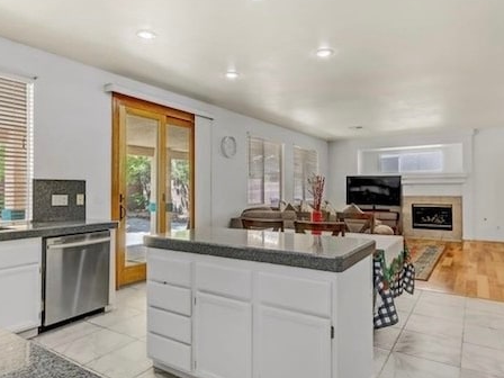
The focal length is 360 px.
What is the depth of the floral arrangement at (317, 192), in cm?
326.0
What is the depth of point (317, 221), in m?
3.248
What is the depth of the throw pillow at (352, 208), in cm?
551.4
